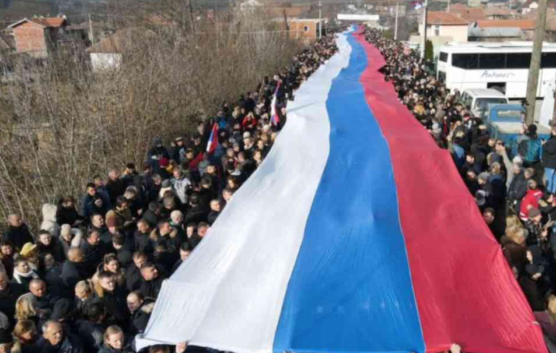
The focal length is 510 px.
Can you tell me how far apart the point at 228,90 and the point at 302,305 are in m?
15.8

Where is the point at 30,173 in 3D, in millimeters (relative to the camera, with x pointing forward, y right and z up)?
(9135, -4424, 58)

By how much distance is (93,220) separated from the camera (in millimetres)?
6277

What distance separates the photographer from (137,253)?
5.18 meters

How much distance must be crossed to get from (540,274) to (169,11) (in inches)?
908

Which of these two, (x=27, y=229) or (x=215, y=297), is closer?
(x=215, y=297)

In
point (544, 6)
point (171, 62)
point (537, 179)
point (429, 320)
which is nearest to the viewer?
point (429, 320)

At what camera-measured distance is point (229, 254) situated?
5.10 metres

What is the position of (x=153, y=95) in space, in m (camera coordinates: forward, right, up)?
(12.77, -3.13, 2.02)

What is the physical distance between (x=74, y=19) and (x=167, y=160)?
27.7 metres

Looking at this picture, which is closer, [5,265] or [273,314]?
[273,314]

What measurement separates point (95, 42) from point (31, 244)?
1308cm

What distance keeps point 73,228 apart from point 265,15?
2402 cm

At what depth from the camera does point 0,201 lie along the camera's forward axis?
28.1 feet

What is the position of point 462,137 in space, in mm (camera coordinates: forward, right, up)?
(9384, 3416, 717)

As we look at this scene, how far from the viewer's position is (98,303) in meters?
4.50

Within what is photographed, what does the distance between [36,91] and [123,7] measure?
41.8 feet

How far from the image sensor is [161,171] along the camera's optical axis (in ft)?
28.4

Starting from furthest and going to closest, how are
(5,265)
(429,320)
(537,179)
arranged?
(537,179), (5,265), (429,320)

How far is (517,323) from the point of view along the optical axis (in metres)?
3.95

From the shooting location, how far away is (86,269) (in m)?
5.47

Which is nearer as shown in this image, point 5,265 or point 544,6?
point 5,265

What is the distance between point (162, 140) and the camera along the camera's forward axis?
13.3 m
